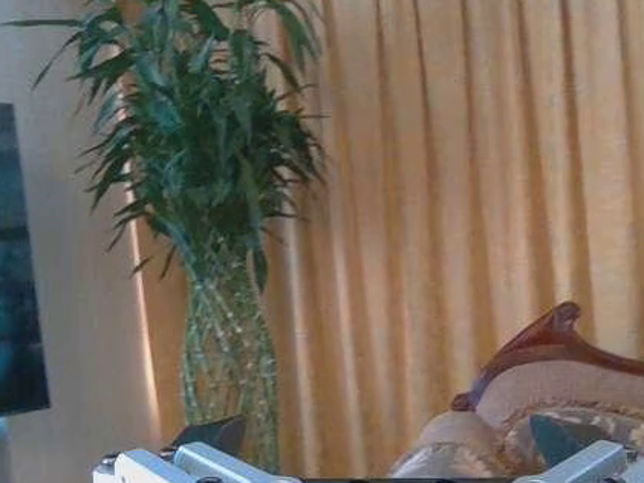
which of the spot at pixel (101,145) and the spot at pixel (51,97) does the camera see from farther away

The spot at pixel (51,97)

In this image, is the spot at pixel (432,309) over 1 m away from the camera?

Yes

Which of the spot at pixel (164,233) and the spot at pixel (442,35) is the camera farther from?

The spot at pixel (442,35)

